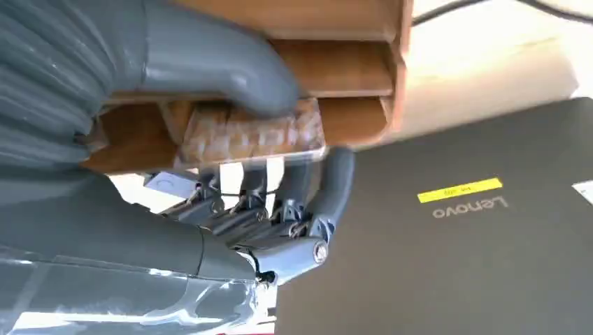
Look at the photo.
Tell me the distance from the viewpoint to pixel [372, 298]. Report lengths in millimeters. Approximately 234 millimeters
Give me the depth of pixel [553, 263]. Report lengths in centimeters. Approximately 21.4 centimeters
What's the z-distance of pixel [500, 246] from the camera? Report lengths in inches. Approximately 9.2 inches
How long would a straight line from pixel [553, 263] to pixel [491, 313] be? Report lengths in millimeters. Approximately 62 millimeters
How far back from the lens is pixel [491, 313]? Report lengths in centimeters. Approximately 20.1 centimeters
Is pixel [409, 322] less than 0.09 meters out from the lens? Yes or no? No
